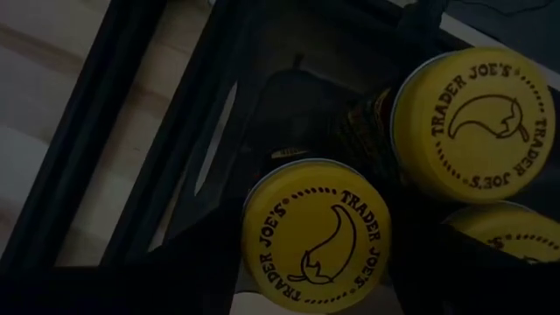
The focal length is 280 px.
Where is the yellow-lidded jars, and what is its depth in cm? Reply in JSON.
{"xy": [317, 235], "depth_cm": 8.6}
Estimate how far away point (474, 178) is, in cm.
8.4
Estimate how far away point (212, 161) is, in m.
0.190
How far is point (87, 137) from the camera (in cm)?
17.6
